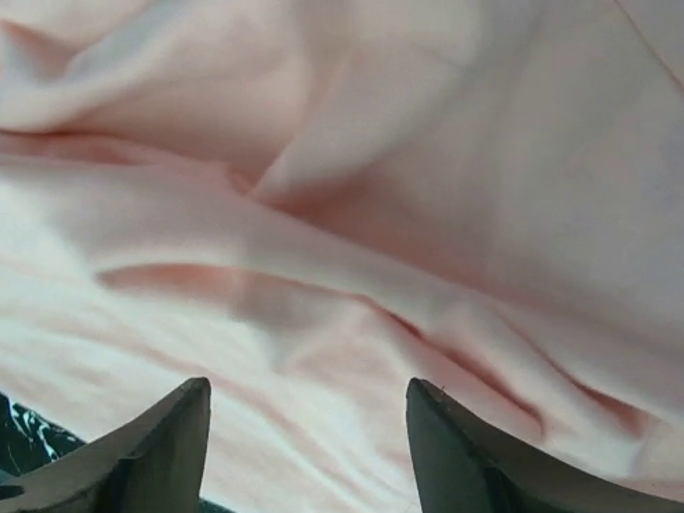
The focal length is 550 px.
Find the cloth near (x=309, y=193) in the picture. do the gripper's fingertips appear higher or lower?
lower
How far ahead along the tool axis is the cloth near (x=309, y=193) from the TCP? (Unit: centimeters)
6.0
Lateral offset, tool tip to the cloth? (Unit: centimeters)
0.1 right
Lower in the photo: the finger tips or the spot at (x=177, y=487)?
the spot at (x=177, y=487)
